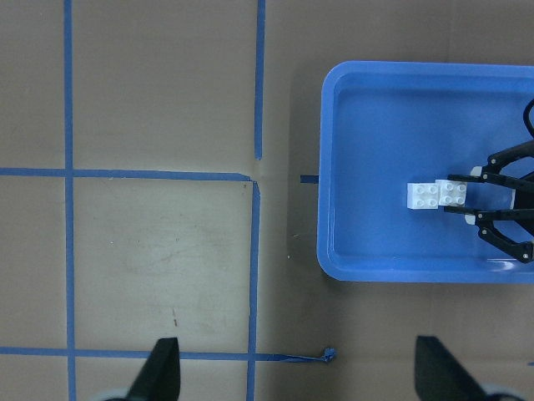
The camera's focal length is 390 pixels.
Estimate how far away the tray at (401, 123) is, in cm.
47.1
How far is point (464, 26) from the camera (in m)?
0.486
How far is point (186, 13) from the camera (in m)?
0.482
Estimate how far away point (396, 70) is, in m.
0.459
